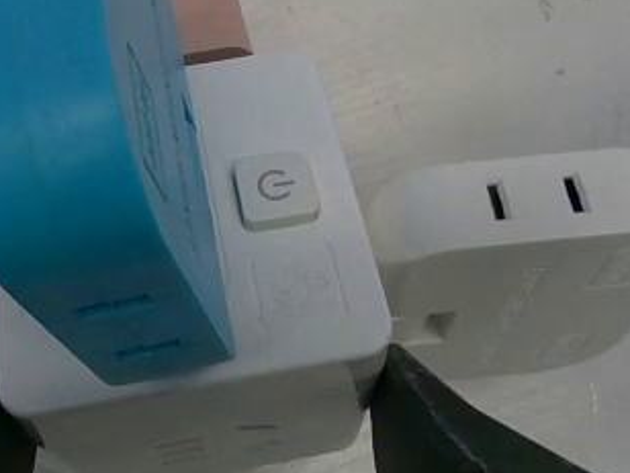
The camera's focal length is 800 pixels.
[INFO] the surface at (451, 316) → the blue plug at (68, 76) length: 94 mm
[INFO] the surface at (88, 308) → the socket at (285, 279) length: 40 mm
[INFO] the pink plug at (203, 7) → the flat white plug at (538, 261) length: 84 mm
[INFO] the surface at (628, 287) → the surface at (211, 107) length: 80 mm
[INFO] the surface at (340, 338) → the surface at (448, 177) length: 35 mm
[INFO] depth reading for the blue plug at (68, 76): 72 mm
